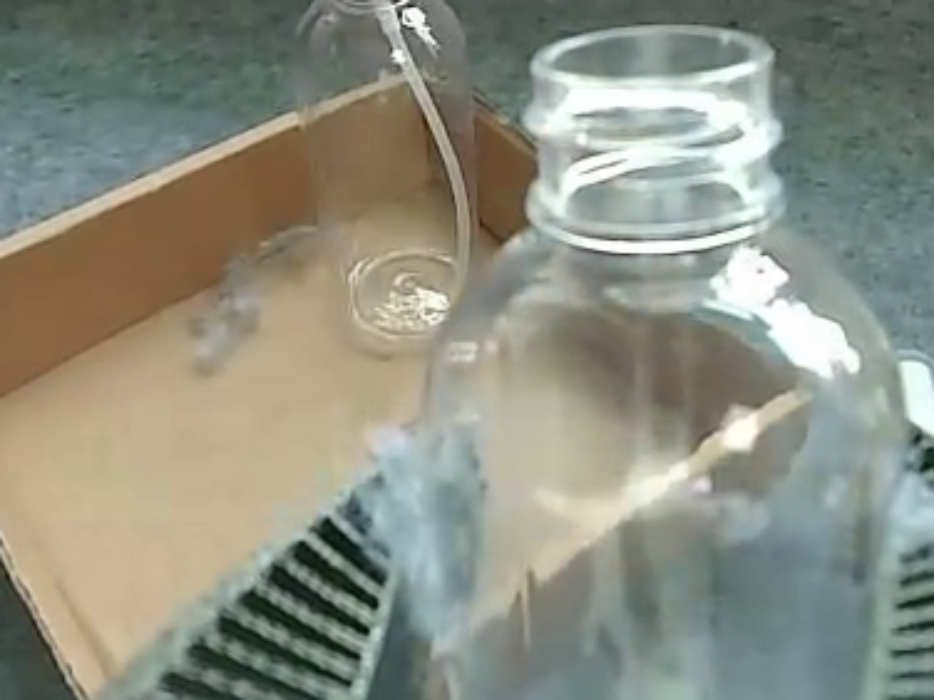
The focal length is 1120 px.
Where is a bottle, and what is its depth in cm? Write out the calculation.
Pixel: (383, 90)
Edge pixels: (296, 57), (461, 32)
Size in pixels = sqrt((461 - 296)**2 + (57 - 32)**2) = 167 px
Real size ~ 3.8 cm
Distance = focal length * real size / size in pixels = 1120 * 3.8 / 167 = 25.5 cm
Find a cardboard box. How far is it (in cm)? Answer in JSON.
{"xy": [122, 470], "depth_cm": 27.5}
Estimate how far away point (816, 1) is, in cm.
42.3
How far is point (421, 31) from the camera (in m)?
0.25
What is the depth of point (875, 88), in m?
0.39
